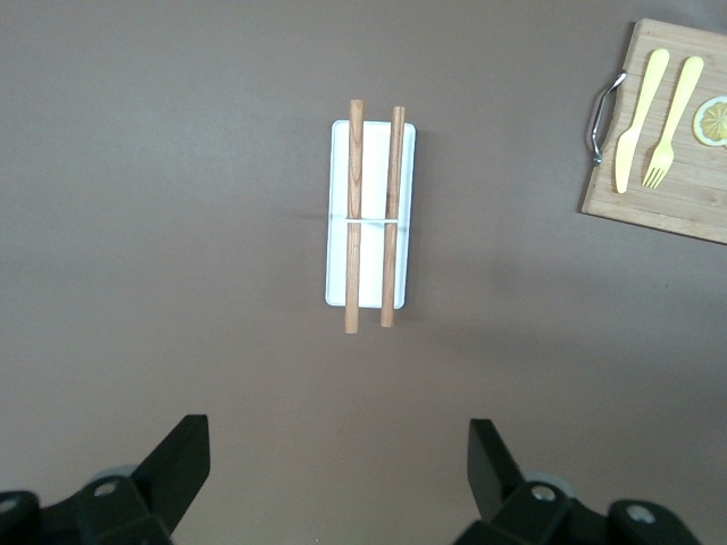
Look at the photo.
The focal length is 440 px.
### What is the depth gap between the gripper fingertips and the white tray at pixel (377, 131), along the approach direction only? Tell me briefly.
38.9 centimetres more.

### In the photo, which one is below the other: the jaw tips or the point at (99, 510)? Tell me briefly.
The point at (99, 510) appears below the jaw tips in the photo.

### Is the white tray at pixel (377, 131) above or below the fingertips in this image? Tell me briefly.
In the image, the white tray at pixel (377, 131) is above the fingertips.

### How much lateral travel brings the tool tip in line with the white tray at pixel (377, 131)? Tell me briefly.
2.2 centimetres to the right or so.

